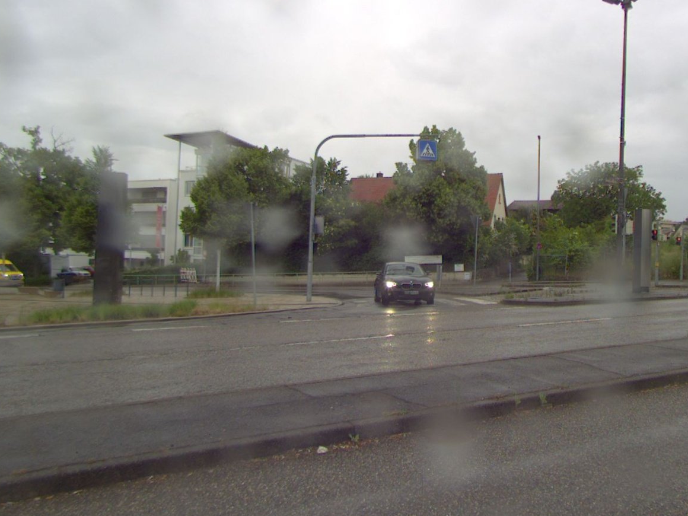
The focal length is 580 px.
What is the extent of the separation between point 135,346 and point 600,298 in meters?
13.8

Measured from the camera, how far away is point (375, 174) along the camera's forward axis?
233ft

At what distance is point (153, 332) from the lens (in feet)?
34.5

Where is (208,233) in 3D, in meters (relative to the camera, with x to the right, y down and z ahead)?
(-6.22, -1.12, 27.53)

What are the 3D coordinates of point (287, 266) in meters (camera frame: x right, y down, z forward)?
(-4.74, 0.69, 49.92)

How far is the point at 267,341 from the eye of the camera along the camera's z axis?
926 centimetres

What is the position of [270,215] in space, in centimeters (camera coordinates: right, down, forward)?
(-608, -346, 4933)

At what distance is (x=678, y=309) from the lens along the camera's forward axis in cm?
1359

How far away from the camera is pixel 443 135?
4364 centimetres

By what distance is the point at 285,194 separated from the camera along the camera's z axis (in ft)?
159

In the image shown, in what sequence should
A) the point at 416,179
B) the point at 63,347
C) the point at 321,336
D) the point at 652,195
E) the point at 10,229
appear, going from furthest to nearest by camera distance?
the point at 652,195 > the point at 416,179 > the point at 10,229 > the point at 321,336 > the point at 63,347

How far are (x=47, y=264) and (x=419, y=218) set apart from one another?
43423mm

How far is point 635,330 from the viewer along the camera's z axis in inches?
405

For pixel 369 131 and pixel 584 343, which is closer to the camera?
pixel 584 343

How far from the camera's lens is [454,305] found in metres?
16.2

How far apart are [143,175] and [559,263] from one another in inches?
2307

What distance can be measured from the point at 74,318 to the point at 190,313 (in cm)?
243

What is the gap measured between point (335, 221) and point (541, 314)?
1385 inches

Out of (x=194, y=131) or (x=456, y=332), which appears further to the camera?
(x=194, y=131)

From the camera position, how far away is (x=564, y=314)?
13.1m

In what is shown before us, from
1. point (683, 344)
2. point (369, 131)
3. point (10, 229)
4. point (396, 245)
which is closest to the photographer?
point (683, 344)

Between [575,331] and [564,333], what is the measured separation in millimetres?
497

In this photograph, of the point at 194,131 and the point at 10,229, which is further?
the point at 194,131
